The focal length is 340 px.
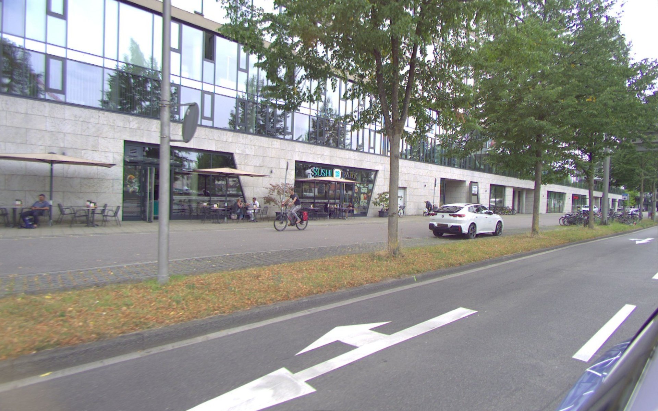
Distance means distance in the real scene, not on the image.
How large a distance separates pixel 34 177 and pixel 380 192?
21.5 m

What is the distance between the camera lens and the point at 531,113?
14.6 m

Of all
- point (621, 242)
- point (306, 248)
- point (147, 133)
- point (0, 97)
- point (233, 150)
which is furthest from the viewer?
point (233, 150)

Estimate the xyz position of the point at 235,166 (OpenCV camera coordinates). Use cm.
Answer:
(-516, -196, 1979)

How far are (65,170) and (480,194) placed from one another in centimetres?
3820

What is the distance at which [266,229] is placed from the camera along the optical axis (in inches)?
607

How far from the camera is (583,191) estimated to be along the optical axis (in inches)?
2618

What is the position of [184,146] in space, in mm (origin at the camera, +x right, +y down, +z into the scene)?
(-7336, -2774, 17808)

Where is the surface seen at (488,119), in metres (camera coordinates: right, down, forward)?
(6.93, -3.35, 14.33)

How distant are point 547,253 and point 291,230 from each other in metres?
9.78

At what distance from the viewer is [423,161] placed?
3157 centimetres

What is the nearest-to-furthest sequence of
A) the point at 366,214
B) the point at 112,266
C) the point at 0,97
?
the point at 112,266, the point at 0,97, the point at 366,214

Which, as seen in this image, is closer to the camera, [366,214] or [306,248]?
[306,248]

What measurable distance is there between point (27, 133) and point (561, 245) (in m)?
21.0

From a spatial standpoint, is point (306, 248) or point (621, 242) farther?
point (621, 242)

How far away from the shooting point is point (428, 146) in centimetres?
3687

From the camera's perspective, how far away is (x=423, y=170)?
31526 mm

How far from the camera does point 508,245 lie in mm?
10798

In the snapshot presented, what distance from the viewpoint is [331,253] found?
29.5 ft

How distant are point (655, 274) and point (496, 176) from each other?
3702 centimetres

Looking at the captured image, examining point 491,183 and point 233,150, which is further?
point 491,183

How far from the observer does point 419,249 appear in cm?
983

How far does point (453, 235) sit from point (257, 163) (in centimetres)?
1172
